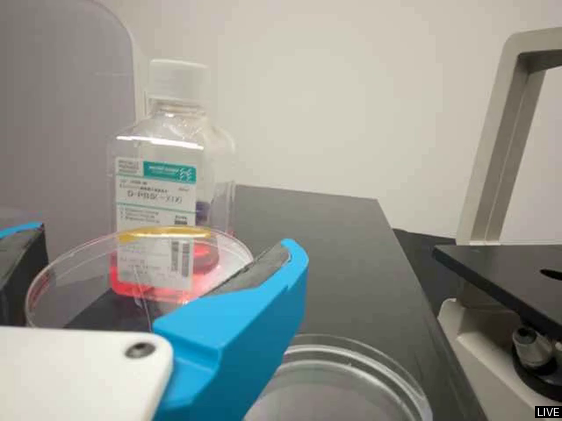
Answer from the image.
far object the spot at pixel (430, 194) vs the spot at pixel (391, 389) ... The spot at pixel (430, 194).
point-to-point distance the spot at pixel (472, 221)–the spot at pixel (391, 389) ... 28 centimeters.
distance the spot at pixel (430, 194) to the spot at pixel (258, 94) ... 53 centimeters.
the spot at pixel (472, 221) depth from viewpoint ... 42 centimeters.
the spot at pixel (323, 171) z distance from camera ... 105 centimeters.
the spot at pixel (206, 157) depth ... 25 centimeters.
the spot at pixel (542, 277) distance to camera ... 33 centimeters.
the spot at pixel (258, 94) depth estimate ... 103 centimeters.
